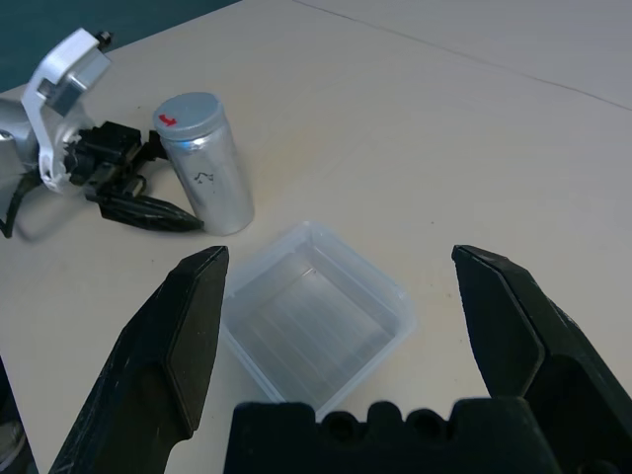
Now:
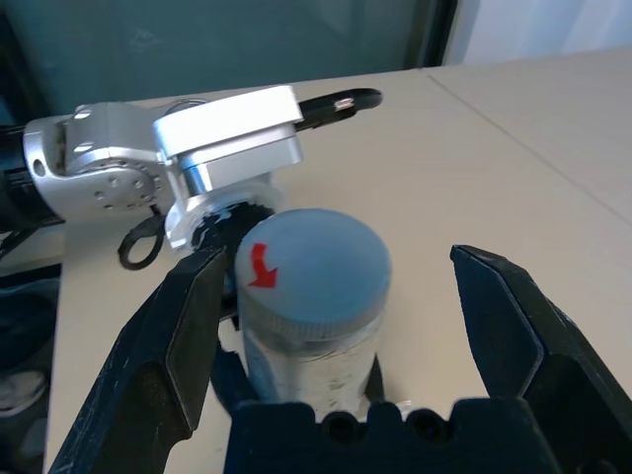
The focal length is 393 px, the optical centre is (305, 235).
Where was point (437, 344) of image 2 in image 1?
[338, 203]
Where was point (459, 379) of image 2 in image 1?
[361, 222]
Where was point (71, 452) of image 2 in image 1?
on the gripper
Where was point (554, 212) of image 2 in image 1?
[414, 79]
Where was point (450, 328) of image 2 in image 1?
[346, 189]
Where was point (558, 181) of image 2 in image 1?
[413, 54]
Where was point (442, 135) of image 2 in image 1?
[307, 47]
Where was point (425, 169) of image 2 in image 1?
[297, 78]
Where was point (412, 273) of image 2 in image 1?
[305, 160]
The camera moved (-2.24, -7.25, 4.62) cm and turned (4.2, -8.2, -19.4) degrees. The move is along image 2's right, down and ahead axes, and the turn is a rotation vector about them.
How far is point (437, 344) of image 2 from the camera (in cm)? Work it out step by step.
In image 1: (338, 203)
Lens distortion: small
Corrected for the turn = (338, 203) rotated by (-4.2, 8.2, 19.4) degrees = (399, 254)
Disparity in y = 254 - 344 = -90 px
Pixels from centre = 254 - 235 = 19 px
Depth = (focal length × move down - pixels from centre × move ahead) / disparity = (393 × (-7.25) - 19 × 4.62) / (-90) = (-2849.25 - 87.78) / (-90) = -2937.03 / (-90) = 32.6 cm
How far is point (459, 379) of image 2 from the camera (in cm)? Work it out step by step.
In image 1: (361, 222)
Lens distortion: small
Corrected for the turn = (361, 222) rotated by (-4.2, 8.2, 19.4) degrees = (415, 280)
Disparity in y = 280 - 379 = -99 px
Pixels from centre = 280 - 235 = 45 px
Depth = (focal length × move down - pixels from centre × move ahead) / disparity = (393 × (-7.25) - 45 × 4.62) / (-99) = (-2849.25 - 207.9) / (-99) = -3057.15 / (-99) = 30.9 cm
